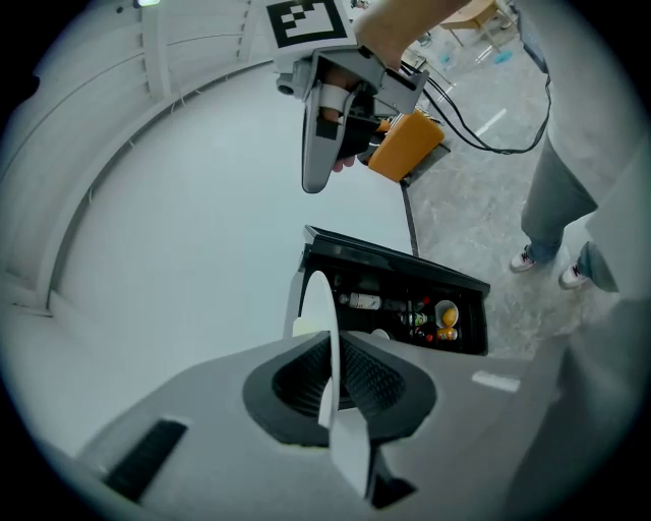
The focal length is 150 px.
depth of the surface at [294, 137] - 111.8 cm
lens-to-surface at [193, 199] distance - 67.6 cm
the surface at [360, 170] or the surface at [369, 249] farther away - The surface at [360, 170]
Distance (the surface at [278, 241], the surface at [257, 234]) - 11.6 cm
